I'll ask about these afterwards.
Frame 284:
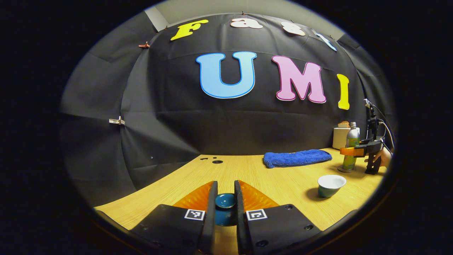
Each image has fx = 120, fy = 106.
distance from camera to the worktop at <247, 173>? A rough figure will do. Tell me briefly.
The worktop at <247, 173> sits about 40cm away.
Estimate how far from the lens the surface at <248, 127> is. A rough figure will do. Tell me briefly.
Approximately 61cm.
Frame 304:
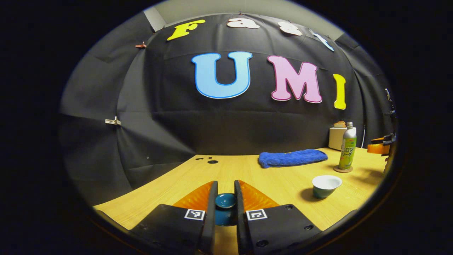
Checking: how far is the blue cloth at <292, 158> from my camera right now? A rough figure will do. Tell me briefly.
Somewhere near 46cm.
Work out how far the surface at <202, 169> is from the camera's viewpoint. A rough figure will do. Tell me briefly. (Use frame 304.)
Close to 44cm.
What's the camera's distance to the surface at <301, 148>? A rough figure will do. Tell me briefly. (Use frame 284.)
The surface at <301, 148> sits about 60cm away.
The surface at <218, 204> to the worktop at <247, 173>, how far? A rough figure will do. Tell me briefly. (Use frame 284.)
Somewhere around 34cm.
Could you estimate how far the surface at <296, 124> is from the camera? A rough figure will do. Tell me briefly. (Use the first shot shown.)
57cm from the camera.
